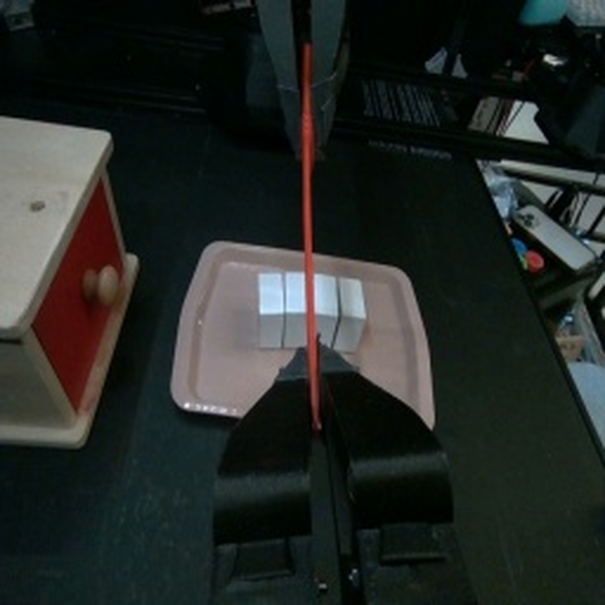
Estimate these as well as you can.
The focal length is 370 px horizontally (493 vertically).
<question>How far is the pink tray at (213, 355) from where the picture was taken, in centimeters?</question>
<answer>The camera is 31.1 cm from the pink tray at (213, 355).</answer>
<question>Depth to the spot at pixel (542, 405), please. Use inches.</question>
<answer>It's 12.8 in away.</answer>
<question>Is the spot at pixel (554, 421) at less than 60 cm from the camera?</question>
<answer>Yes.</answer>
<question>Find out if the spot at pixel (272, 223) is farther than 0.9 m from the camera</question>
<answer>No.</answer>
